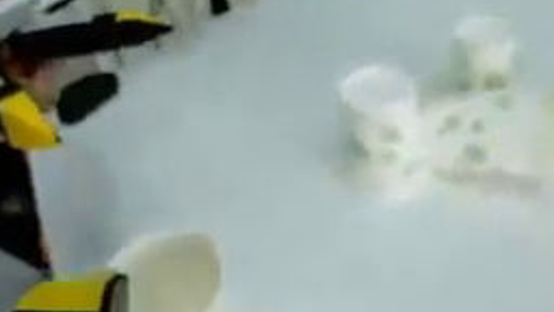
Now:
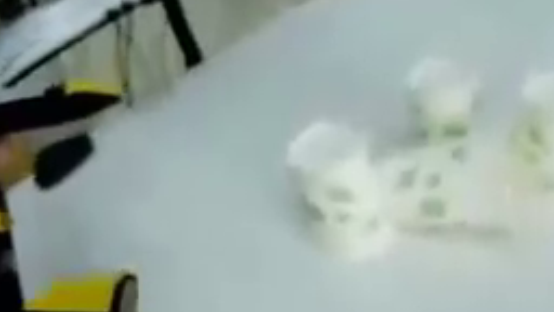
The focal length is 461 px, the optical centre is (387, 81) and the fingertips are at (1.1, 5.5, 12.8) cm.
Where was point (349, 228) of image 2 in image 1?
[392, 169]
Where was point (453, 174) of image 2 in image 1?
[495, 122]
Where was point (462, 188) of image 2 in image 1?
[502, 136]
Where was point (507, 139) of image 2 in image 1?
[547, 95]
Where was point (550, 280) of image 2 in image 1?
out of view
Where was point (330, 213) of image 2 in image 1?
[375, 152]
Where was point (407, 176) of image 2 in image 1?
[452, 121]
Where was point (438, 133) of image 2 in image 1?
[480, 85]
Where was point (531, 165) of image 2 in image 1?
out of view
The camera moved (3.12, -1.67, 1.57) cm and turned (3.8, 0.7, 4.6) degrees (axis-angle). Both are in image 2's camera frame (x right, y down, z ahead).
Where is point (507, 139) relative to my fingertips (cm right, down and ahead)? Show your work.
In image 1: (547, 95)
Lens distortion: too large to triangulate
Depth ~ 29.4 cm
Right of the camera ~ 7.9 cm
Down from the camera ~ 3.8 cm
Offset = (right, down, depth) - fingertips = (7.9, 3.8, 29.4) - (1.1, 5.5, 12.8) = (6.8, -1.7, 16.6) cm
Would the fingertips close on that exact spot? no
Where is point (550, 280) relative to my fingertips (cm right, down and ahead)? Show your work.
In image 1: out of view, so can't triangulate
Depth ~ 25.7 cm
Right of the camera ~ 10.2 cm
Down from the camera ~ 12.5 cm
Offset = (right, down, depth) - fingertips = (10.2, 12.5, 25.7) - (1.1, 5.5, 12.8) = (9.1, 7.0, 12.9) cm
Would the fingertips close on that exact spot? no
